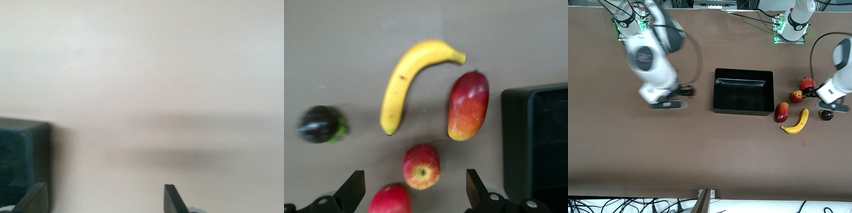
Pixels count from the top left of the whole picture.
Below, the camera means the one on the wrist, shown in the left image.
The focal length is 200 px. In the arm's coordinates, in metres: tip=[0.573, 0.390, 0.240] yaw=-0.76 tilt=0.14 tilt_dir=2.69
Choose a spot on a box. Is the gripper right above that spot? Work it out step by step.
Box: at (1, 162)
Going straight down, the gripper lands at: (130, 127)
Gap right in the picture ~ -0.271 m
Gap up in the picture ~ -0.073 m
Picture right, in the arm's axes = (cos(yaw), sin(yaw)) = (cos(-0.76), sin(-0.76)) = (0.725, -0.689)
Picture up, in the arm's axes = (-sin(yaw), cos(yaw)) = (0.689, 0.725)
Move = gap right * picture right + gap up * picture up = -0.271 * (0.725, -0.689) + (-0.073) * (0.689, 0.725) = (-0.247, 0.134) m
Goal = tip + move = (0.573, 0.390) + (-0.247, 0.134) = (0.326, 0.524) m
Length of the move = sqrt((-0.247)**2 + 0.134**2) = 0.281 m
Lined up (within 0.02 m)? 0.281 >= 0.02, so no
